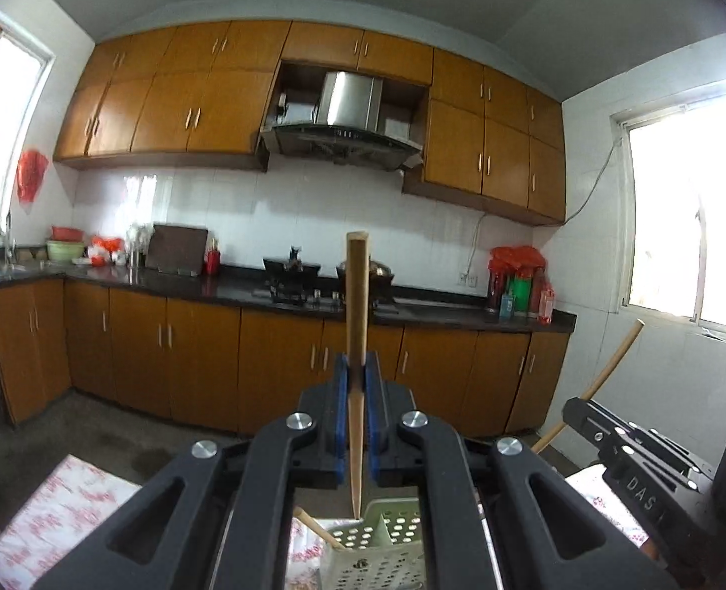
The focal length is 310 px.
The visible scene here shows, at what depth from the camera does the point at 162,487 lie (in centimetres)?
4.6

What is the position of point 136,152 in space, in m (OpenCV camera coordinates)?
(-1.269, -0.792, 1.228)

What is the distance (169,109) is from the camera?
3.990 feet

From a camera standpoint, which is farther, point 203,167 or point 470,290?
point 470,290

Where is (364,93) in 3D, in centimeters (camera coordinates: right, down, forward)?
(1.6, -112.1, 144.9)

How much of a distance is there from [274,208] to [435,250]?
1050 mm

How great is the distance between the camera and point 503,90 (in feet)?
4.991

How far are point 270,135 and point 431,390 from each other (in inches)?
60.44

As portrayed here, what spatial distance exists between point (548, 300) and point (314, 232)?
148.3cm

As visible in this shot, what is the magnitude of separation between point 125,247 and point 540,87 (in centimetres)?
313.2

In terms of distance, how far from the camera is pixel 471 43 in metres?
1.483

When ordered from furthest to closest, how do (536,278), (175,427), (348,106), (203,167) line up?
(536,278) → (203,167) → (348,106) → (175,427)

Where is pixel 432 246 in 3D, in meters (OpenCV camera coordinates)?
(0.451, -0.317, 1.945)

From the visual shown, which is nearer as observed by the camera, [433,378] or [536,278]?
[433,378]

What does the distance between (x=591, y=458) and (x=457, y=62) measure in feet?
8.230

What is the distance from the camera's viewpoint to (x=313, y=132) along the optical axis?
1.326 meters

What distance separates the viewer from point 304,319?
1311 millimetres

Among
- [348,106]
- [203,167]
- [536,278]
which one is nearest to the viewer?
[348,106]

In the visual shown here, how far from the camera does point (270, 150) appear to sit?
5.348 feet

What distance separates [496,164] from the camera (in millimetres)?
1578

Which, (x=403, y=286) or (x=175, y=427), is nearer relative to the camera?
(x=175, y=427)

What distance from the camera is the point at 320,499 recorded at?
1.060 metres

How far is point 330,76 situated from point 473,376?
1.823m
